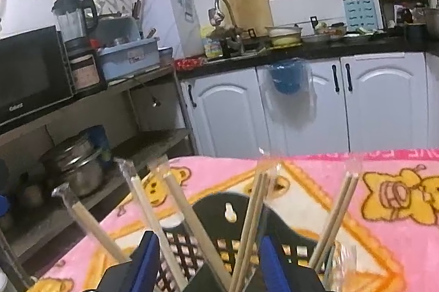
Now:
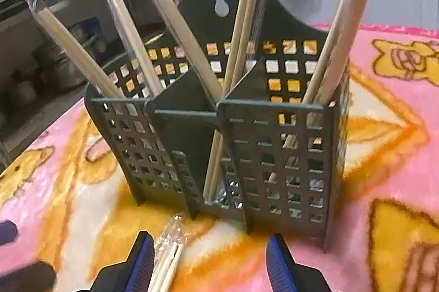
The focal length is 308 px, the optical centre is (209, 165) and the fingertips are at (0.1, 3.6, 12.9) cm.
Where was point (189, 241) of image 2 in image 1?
out of view
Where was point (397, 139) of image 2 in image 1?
[376, 290]
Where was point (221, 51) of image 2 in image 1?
[228, 245]
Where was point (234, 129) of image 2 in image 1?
out of view
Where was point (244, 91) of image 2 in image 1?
out of view
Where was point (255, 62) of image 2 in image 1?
[257, 264]
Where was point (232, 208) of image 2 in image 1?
out of view
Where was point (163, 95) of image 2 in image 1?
out of view
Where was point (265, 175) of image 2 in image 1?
out of view
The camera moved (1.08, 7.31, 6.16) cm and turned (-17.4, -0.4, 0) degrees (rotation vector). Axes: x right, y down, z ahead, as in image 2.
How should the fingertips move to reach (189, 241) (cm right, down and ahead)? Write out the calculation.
Match in image 1: out of view, so can't triangulate
Estimated depth: about 22.7 cm
Right of the camera = (x - centre x) * depth / focal length = (189 - 209) * 22.7 / 308 = -1.5 cm
Down from the camera = (y - centre y) * depth / focal length = (241 - 165) * 22.7 / 308 = 5.6 cm
Offset = (right, down, depth) - fingertips = (-1.5, 5.6, 22.7) - (0.1, 3.6, 12.9) = (-1.6, 2.0, 9.8) cm
Between the fingers? no
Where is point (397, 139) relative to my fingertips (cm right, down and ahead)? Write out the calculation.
Match in image 1: (376, 290)
Lens distortion: too large to triangulate
Estimated depth: about 25.2 cm
Right of the camera: about 17.8 cm
Down from the camera: about -2.6 cm
Offset = (right, down, depth) - fingertips = (17.8, -2.6, 25.2) - (0.1, 3.6, 12.9) = (17.7, -6.2, 12.3) cm
Between the fingers? no
